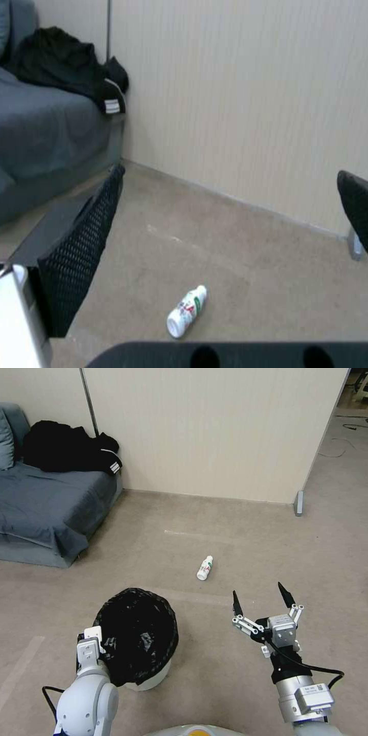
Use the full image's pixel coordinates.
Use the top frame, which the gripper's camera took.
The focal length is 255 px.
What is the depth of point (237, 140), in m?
1.213
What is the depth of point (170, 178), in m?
1.339
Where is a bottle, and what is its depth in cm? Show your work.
Position in the image: (187, 312)
Opposite edges: (178, 303), (196, 318)
Span in pixels = √((196 - 178)² + (318 - 303)²) = 23 px
Real span ≈ 5.6 cm
Depth = focal length · real span / span in pixels = 255 · 5.6 / 23 = 62.1 cm
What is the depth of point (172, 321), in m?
0.606
